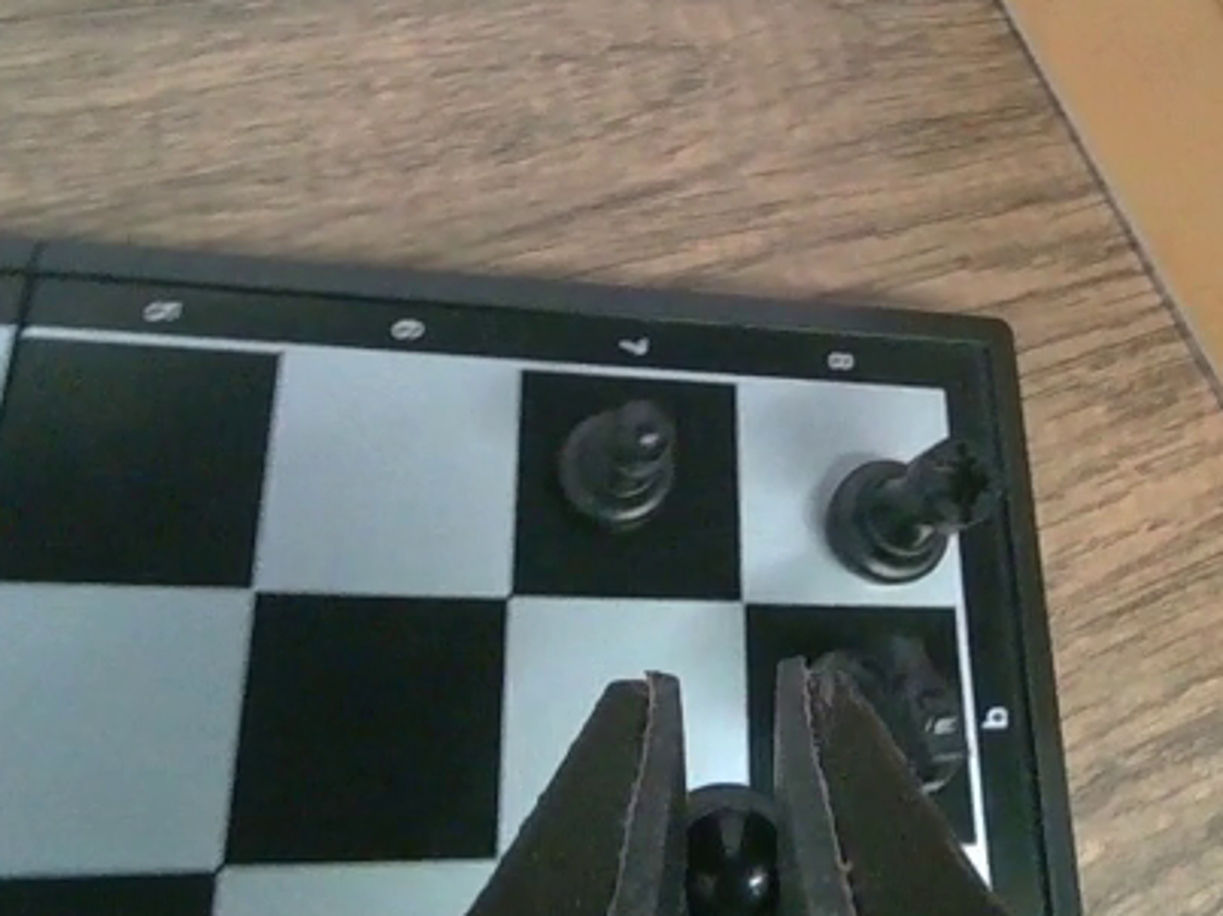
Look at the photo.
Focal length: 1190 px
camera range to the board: 14.3 centimeters
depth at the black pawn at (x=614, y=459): 15.7 centimeters
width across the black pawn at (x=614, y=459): 1.5 centimeters
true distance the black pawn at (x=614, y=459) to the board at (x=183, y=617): 5.6 centimeters
